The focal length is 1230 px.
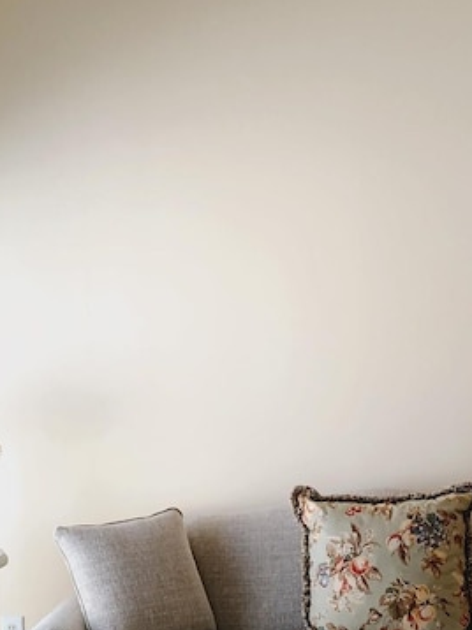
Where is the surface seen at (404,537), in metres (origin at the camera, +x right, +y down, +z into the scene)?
(0.50, 0.66, 3.59)

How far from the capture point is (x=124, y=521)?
3782mm

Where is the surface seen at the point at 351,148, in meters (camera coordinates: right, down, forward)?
(0.38, -0.55, 4.09)

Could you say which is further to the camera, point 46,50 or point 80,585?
point 46,50

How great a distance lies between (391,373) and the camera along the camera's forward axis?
13.3 ft

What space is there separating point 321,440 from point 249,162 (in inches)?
37.5

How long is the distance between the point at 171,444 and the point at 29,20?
1.49 metres

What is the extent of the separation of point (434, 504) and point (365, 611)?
39 cm

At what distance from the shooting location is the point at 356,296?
4.07 m

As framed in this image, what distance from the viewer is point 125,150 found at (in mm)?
4169

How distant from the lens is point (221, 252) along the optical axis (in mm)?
4122

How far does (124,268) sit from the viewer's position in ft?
13.6

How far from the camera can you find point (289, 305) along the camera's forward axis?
161 inches

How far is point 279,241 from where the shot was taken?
411 centimetres

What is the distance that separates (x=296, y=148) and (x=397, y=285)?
56cm

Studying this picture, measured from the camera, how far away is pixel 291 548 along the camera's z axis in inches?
150

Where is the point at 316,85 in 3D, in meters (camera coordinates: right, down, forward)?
(0.27, -0.75, 4.11)

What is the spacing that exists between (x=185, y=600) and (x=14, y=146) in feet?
5.35

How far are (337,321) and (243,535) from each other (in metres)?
0.78
